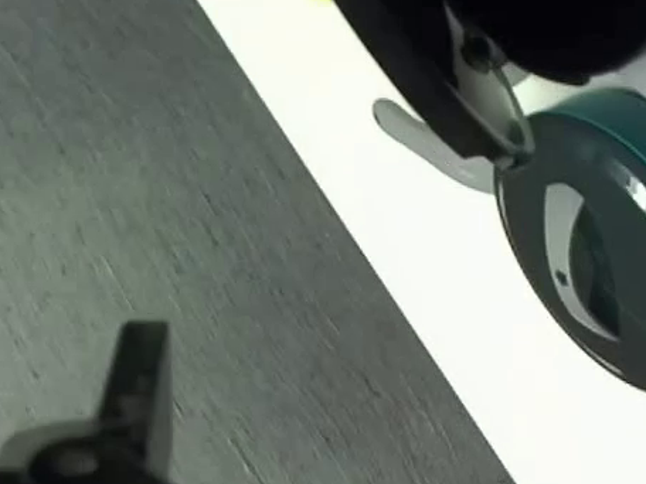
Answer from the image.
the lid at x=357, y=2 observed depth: 9.5 inches
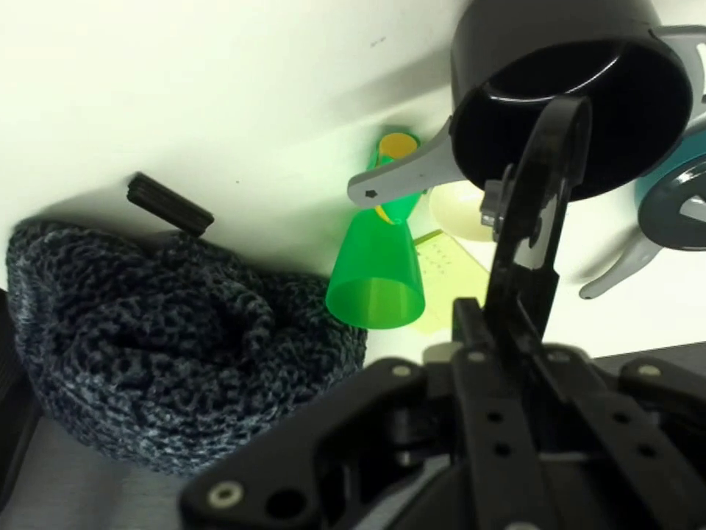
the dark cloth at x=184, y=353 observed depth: 16.4 inches
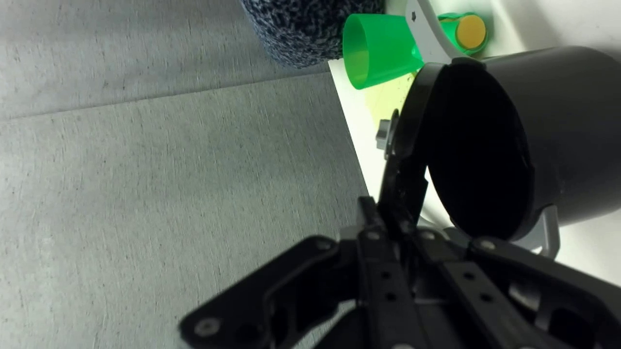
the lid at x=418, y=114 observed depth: 6.0 inches
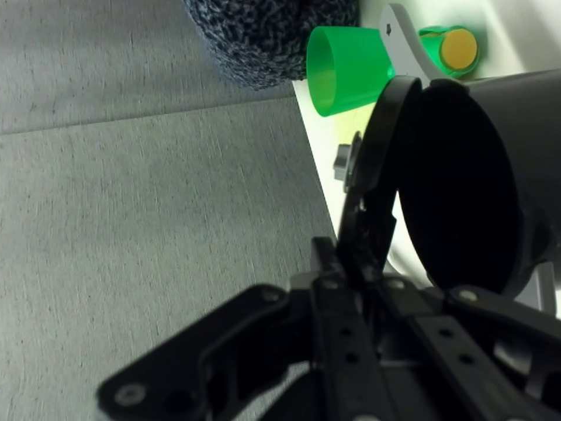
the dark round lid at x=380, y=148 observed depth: 6.0 inches
